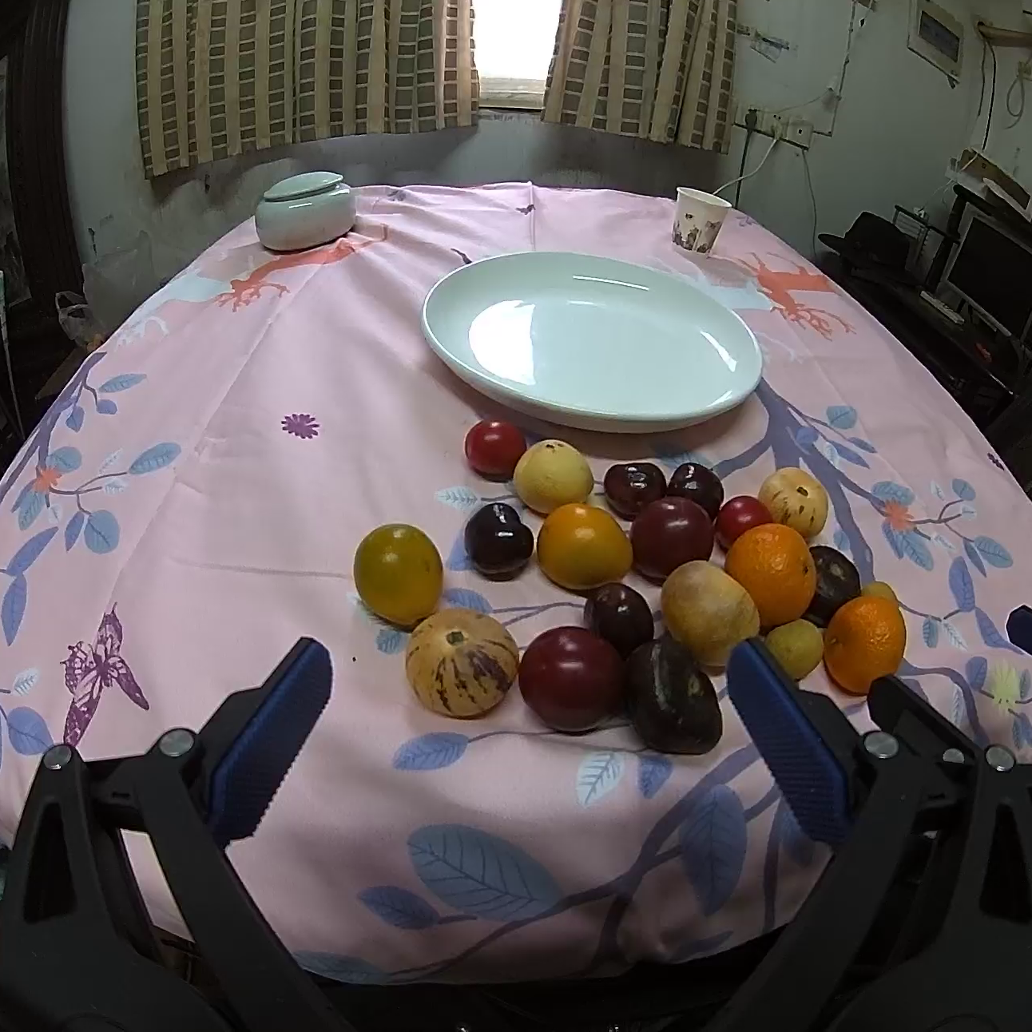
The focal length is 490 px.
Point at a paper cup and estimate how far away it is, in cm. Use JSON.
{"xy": [697, 215], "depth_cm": 50.6}
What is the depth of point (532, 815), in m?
0.138
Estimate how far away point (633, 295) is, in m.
0.419
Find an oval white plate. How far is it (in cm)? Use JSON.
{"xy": [582, 341], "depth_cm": 36.6}
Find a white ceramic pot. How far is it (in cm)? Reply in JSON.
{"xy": [307, 212], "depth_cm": 48.5}
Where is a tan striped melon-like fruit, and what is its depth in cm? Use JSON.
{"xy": [462, 662], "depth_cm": 16.4}
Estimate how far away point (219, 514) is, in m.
0.234
